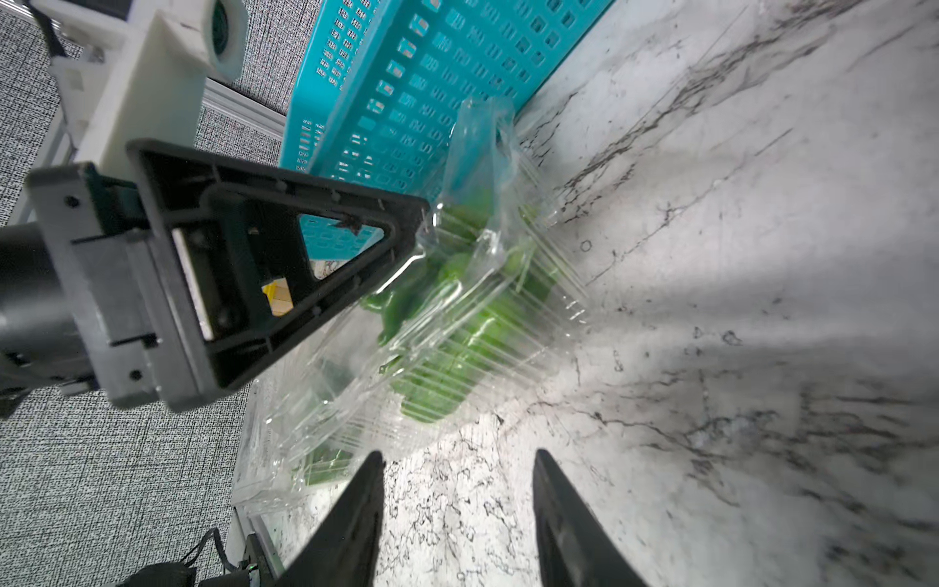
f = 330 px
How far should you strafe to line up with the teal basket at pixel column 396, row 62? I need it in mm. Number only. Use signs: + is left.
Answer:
+31
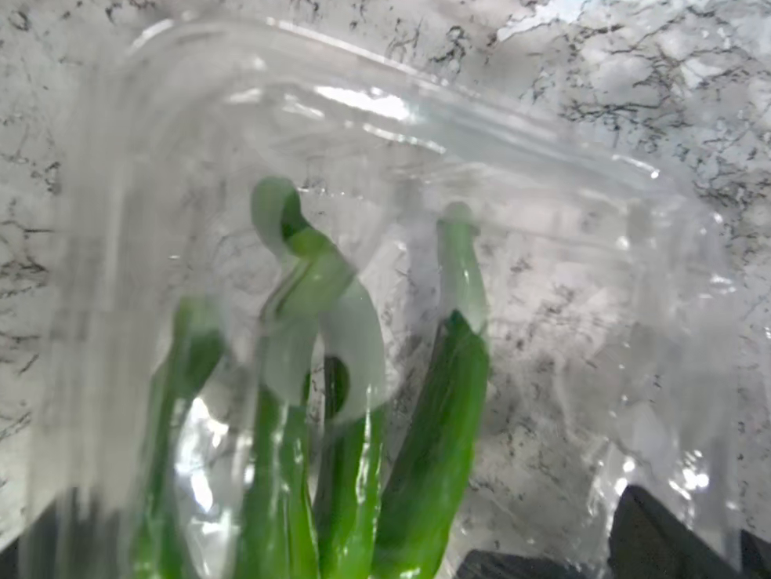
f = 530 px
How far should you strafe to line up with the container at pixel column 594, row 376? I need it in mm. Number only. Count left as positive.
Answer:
-96
